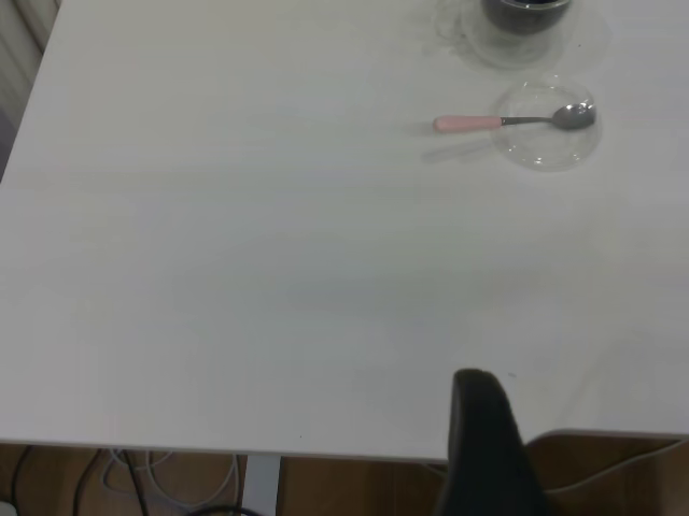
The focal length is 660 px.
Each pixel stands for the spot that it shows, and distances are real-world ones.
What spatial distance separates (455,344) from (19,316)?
1.063ft

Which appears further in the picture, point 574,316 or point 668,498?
point 668,498

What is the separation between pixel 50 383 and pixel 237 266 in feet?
0.511

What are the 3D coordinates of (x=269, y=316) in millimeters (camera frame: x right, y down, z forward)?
(-61, 38, 491)

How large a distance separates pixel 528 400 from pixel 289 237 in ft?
0.708

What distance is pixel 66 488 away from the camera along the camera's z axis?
149.4cm

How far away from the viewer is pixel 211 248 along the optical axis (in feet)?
1.694

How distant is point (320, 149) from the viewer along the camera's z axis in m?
0.553

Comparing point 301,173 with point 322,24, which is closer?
point 301,173

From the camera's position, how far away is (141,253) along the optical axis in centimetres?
51.7

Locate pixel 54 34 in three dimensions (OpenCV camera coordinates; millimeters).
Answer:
(-275, -215, 617)

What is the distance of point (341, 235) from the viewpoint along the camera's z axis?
0.518m

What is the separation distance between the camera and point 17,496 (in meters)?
1.490

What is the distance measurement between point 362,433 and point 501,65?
1.126 feet

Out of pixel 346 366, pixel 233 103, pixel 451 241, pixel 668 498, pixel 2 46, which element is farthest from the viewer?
pixel 668 498

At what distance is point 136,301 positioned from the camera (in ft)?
1.639

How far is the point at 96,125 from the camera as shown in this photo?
1.872 ft

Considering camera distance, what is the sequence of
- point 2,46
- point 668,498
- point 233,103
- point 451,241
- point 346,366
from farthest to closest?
point 668,498 → point 2,46 → point 233,103 → point 451,241 → point 346,366

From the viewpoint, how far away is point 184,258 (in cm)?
51.4

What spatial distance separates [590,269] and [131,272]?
1.143 ft

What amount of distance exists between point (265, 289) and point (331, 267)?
0.053 m

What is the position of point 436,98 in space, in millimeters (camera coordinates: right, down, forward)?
(73, -145, 571)
